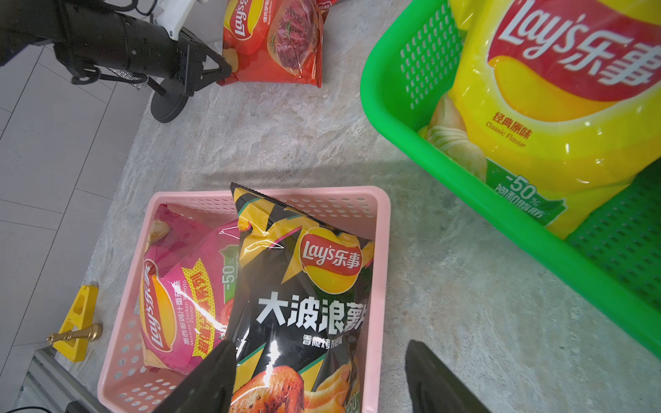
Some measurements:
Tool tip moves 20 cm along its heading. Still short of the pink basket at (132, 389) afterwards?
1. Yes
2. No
2.
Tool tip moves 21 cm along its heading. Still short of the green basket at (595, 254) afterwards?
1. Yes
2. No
2.
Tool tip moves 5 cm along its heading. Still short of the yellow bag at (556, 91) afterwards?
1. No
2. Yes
2.
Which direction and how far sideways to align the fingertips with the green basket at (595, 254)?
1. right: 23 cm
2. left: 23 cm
1.
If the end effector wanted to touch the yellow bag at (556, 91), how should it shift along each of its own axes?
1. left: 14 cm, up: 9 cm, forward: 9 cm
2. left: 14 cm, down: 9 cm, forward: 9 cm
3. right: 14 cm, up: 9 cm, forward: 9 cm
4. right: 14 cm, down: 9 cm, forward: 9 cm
3.
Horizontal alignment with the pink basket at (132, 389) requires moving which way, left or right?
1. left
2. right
1.
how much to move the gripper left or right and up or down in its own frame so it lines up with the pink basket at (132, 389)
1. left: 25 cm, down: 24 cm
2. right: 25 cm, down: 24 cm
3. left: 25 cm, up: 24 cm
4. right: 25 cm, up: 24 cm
1.
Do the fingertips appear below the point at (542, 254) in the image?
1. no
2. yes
2.
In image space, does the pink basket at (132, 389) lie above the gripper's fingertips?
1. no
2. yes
1.
